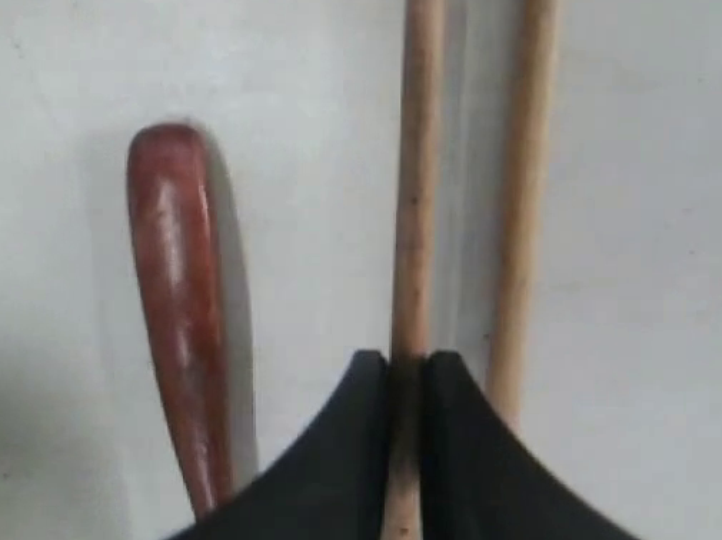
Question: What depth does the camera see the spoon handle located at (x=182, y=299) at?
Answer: Roughly 0.130 m

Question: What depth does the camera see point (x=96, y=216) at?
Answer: Roughly 0.137 m

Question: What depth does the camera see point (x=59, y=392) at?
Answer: Roughly 0.151 m

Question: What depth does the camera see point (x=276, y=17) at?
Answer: Roughly 0.124 m

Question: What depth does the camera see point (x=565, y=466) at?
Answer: Roughly 0.154 m

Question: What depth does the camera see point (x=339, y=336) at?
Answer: Roughly 0.144 m

